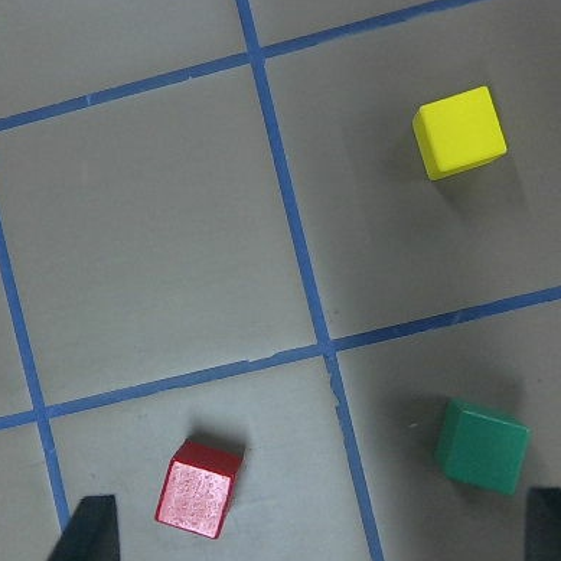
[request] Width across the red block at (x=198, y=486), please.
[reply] I'd put it at 4.9 cm.
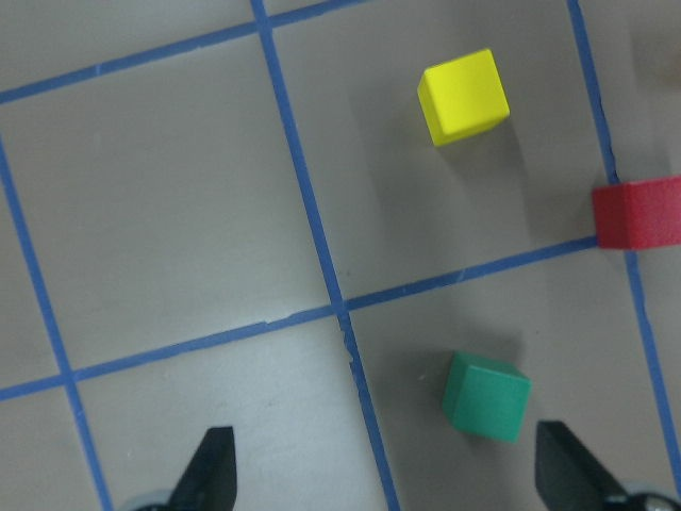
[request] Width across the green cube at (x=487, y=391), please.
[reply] I'd put it at 6.0 cm.
